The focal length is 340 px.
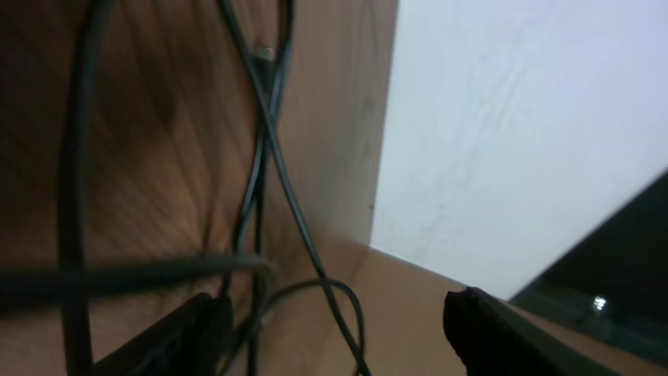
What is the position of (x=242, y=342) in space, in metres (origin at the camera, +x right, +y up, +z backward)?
(-0.085, -0.139, -0.305)

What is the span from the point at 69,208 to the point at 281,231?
194 millimetres

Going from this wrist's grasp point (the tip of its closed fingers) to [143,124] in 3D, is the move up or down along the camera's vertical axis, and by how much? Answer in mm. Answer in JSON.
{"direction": "up", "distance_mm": 59}

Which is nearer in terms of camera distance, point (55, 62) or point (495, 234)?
point (55, 62)

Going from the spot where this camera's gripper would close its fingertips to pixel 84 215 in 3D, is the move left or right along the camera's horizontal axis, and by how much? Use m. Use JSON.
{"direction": "left", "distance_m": 0.091}

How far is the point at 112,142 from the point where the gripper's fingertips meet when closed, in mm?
99

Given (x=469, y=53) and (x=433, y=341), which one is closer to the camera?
(x=469, y=53)

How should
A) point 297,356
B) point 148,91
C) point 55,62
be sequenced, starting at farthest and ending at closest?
point 297,356 → point 148,91 → point 55,62

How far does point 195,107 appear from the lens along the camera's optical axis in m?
0.154

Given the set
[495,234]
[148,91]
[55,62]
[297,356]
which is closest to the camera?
[55,62]

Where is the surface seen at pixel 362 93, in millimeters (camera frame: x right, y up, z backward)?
(29, 105, -376)

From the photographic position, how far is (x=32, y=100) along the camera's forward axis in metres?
0.096

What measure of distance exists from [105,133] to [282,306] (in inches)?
12.02

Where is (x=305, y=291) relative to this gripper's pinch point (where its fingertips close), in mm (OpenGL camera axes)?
(-41, -105, -359)

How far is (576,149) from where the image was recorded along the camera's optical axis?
17.89 inches

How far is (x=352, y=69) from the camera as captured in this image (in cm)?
31.8

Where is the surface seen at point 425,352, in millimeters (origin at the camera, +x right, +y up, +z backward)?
(197, -364, -749)

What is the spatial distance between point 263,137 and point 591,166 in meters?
0.470

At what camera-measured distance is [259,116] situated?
0.206 metres

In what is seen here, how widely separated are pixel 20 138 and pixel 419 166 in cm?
55.6

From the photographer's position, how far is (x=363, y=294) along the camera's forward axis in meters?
0.826

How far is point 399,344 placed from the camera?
2.491 feet

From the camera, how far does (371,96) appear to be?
41.1 centimetres

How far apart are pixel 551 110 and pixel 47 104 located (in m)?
0.492

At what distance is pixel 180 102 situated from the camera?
0.145 metres

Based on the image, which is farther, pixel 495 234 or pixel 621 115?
pixel 495 234

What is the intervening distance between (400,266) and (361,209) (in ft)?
1.063
